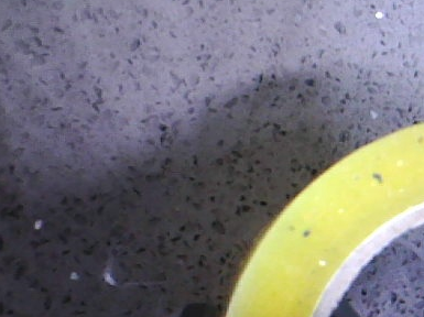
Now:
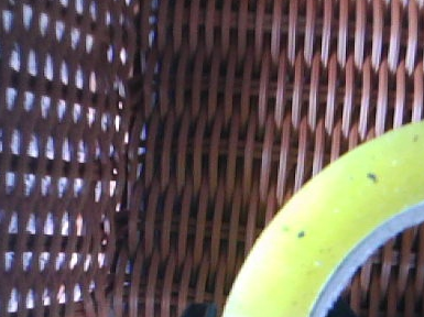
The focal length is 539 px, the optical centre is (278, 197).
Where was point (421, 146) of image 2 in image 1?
moved
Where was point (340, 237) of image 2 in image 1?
moved
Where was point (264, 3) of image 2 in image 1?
out of view
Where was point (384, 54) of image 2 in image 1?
out of view
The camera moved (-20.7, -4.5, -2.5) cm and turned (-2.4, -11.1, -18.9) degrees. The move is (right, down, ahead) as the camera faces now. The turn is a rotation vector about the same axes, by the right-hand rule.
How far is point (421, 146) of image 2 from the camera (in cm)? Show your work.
In image 1: it moved, so can't triangulate
Estimated depth: about 9.4 cm
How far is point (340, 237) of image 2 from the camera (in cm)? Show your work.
In image 1: it moved, so can't triangulate
Estimated depth: about 9.2 cm
